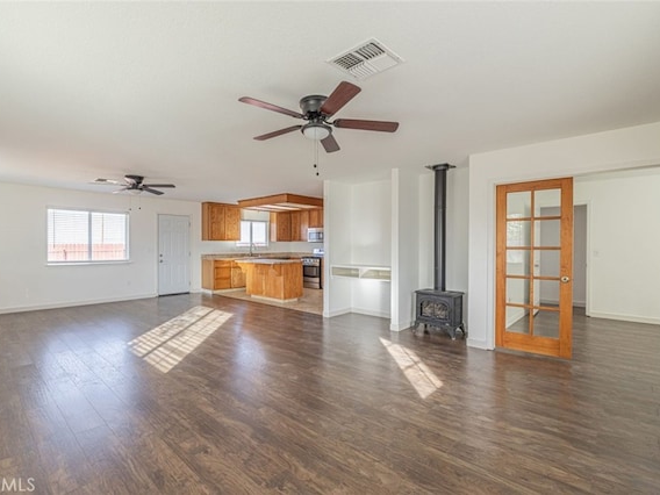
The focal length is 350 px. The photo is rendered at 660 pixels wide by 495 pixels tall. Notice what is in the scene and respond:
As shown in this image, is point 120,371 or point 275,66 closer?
point 275,66

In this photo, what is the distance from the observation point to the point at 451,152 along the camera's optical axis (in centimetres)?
443

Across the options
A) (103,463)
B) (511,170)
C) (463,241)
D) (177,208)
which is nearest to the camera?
(103,463)

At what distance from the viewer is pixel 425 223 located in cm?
590

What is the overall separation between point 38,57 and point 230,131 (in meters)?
1.62

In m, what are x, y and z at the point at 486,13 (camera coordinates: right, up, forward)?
(0.77, 1.16, 1.75)

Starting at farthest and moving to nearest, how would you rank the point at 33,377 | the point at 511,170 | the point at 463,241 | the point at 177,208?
the point at 177,208
the point at 463,241
the point at 511,170
the point at 33,377

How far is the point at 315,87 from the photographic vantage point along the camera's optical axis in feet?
8.17

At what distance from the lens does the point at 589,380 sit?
3.47 metres

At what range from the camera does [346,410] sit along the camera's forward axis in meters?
2.80

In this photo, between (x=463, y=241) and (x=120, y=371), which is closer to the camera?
(x=120, y=371)

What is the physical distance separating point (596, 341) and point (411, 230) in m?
2.87

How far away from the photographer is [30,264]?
21.8ft

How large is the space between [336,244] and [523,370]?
11.7 ft

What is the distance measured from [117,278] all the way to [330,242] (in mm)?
5227

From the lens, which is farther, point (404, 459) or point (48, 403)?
point (48, 403)

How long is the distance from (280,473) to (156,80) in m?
2.67

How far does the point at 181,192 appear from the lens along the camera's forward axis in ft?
25.0

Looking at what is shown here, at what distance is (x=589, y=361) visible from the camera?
3.99 m

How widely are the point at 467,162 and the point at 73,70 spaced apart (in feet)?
14.7

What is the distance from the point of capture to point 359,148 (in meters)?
4.17

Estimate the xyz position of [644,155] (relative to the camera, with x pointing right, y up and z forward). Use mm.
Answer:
(3041, 896, 3480)

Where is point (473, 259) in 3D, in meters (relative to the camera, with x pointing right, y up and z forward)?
(1.86, -0.16, 4.58)
